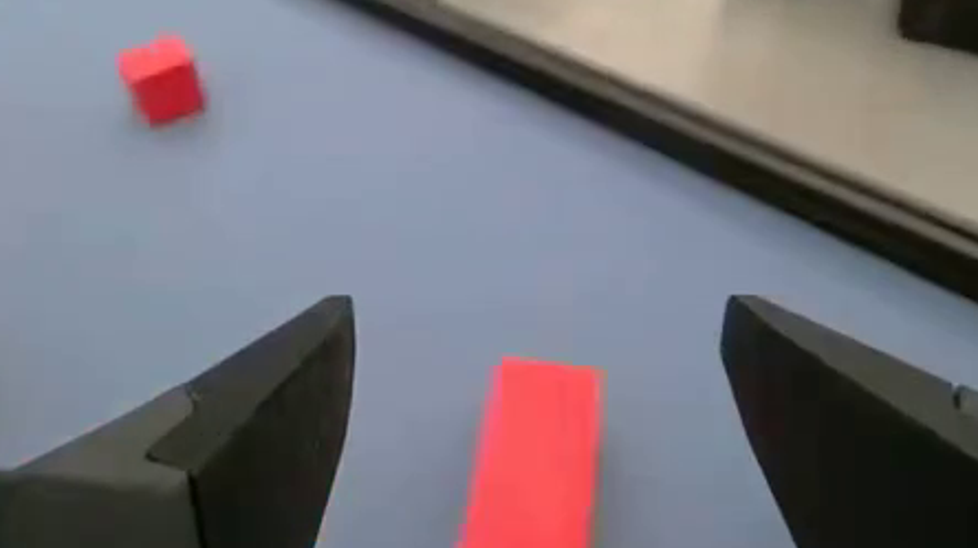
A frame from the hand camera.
A gripper closing on the red cube at (161, 82) needs an opening of about 0.03 m.
The distance from the red bar at (531, 467) to the red cube at (161, 82) is 0.26 m.
Along the camera's viewing axis, the red bar at (531, 467) is 0.18 m out.
